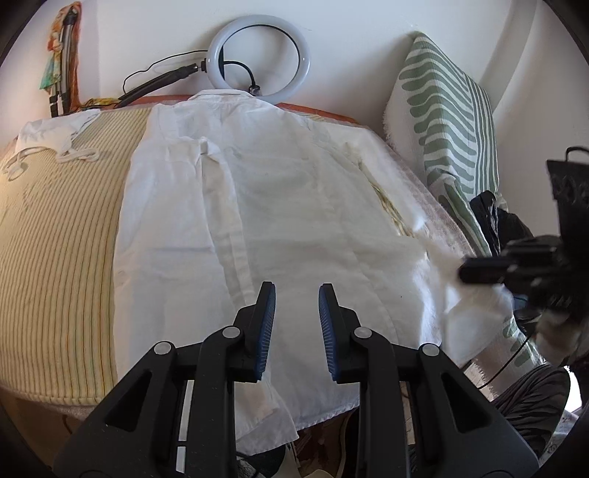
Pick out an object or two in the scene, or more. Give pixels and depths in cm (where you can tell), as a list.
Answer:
- bed (55,239)
- white shirt (257,228): 22.3 cm

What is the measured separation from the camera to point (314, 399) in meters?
0.14

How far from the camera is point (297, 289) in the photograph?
0.19 m

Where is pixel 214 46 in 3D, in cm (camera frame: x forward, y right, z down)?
(35.8, -18.2, -42.0)

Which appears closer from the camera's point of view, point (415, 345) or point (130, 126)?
point (415, 345)

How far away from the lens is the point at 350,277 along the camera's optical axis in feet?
0.70

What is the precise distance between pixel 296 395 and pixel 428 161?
602 millimetres

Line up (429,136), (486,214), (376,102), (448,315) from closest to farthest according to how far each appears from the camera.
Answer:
(448,315) → (486,214) → (429,136) → (376,102)

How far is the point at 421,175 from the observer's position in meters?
0.53

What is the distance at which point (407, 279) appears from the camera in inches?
9.17

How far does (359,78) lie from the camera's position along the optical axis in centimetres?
55.5

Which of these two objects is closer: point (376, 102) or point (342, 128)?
point (342, 128)

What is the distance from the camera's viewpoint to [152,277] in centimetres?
15.9

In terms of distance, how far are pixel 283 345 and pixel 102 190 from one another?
10.47 inches

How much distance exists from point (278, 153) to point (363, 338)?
31.0cm

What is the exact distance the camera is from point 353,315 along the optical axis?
0.09 metres

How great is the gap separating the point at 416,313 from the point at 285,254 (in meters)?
0.15

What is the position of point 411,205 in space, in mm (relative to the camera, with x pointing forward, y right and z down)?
(351, 199, -45)
